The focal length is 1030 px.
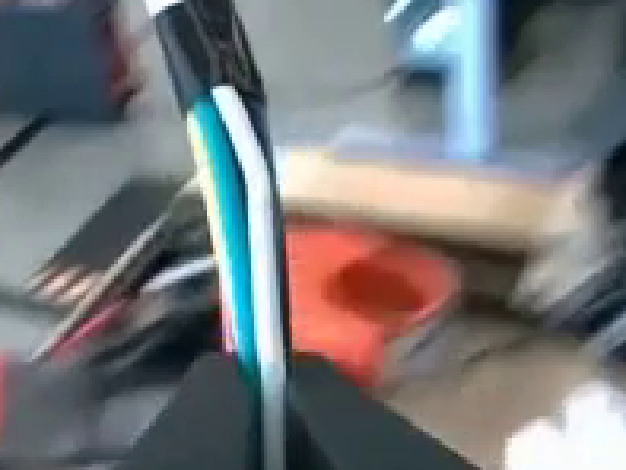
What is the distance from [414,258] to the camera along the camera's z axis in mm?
754

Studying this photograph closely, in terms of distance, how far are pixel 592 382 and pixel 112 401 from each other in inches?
12.39

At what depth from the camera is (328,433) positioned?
0.09 meters

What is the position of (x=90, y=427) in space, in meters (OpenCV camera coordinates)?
(-0.151, 0.129, 0.679)

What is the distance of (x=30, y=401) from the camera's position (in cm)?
67.3

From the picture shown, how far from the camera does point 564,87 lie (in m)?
2.59

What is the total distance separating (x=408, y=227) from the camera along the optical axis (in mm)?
872

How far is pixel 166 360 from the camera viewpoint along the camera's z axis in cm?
72.0

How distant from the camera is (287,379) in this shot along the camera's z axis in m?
0.10

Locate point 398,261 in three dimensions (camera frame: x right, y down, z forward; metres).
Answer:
(0.057, 0.019, 0.748)

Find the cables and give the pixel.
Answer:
(217,176)

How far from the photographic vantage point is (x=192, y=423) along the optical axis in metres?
0.09
